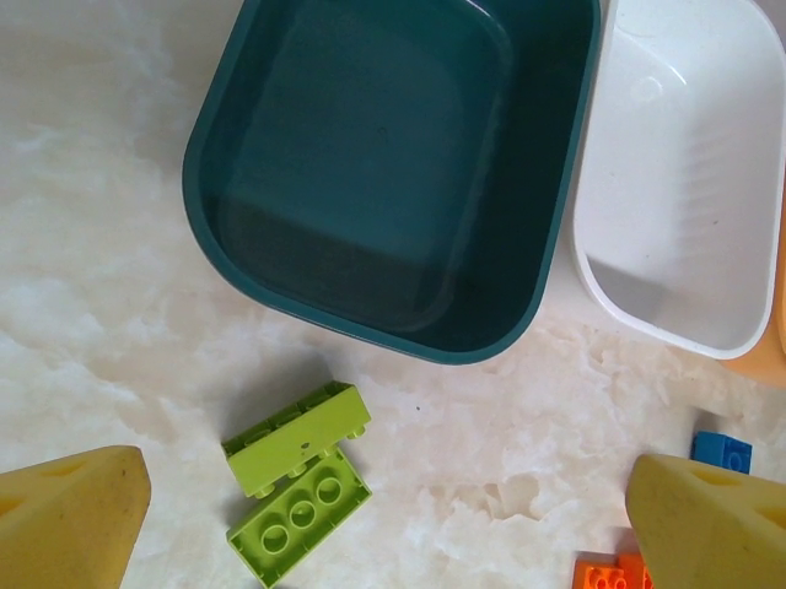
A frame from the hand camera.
Which is farther from the gripper's fingertips, the small green lego at (x=292, y=520) or the teal bin at (x=381, y=153)?
teal bin

Straight-line from the fingertips, is the lime green brick at (x=272, y=450) at most 20 centimetres away?
yes

